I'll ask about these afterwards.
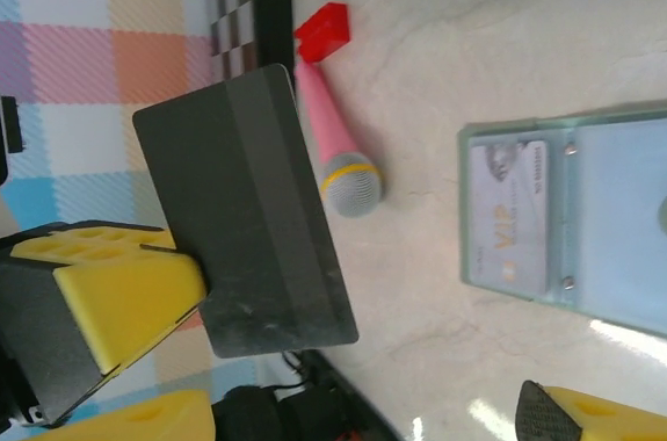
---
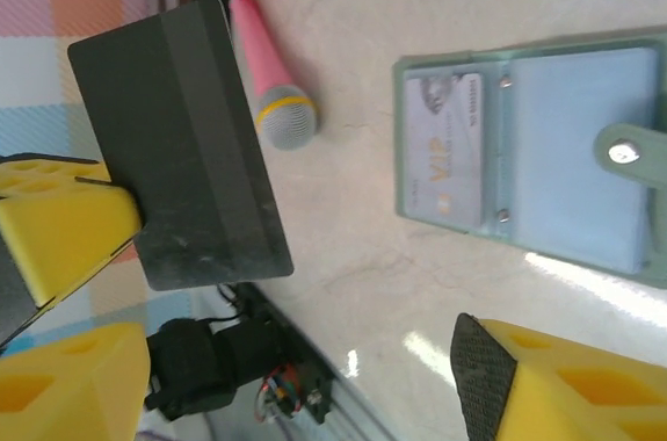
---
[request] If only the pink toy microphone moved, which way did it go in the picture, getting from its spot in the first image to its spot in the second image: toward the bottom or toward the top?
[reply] toward the top
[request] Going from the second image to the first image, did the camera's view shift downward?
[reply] no
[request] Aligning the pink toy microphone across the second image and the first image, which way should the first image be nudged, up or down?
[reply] up
